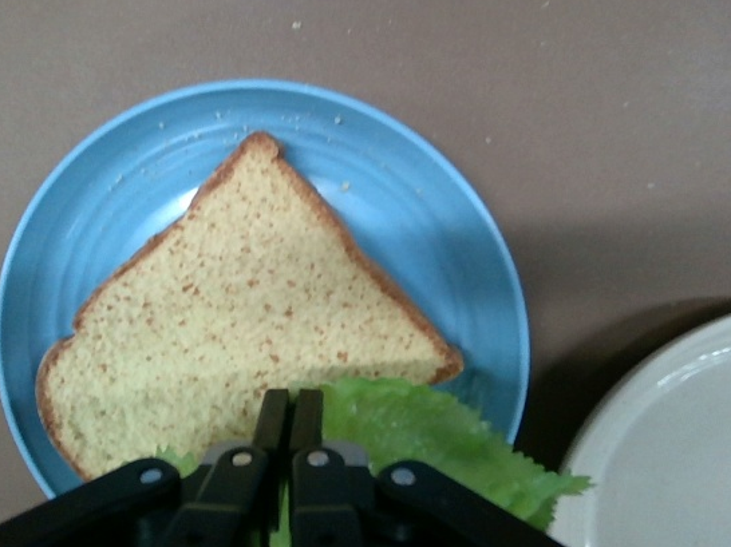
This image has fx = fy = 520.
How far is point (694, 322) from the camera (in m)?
0.203
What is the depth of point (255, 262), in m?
0.190
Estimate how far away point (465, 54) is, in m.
0.201
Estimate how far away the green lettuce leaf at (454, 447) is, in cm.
15.2
